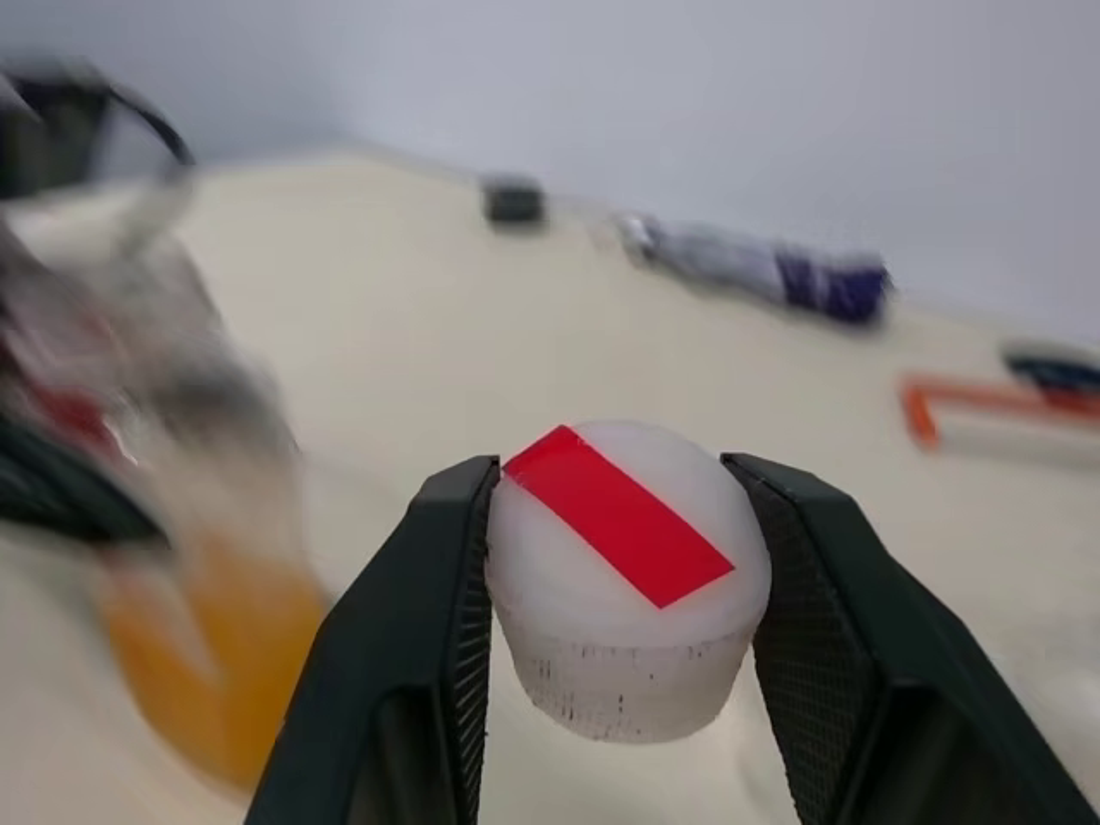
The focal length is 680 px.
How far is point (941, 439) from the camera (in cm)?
42.1
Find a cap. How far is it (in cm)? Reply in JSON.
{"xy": [624, 574], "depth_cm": 7.6}
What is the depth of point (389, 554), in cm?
7.1
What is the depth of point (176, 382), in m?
0.154
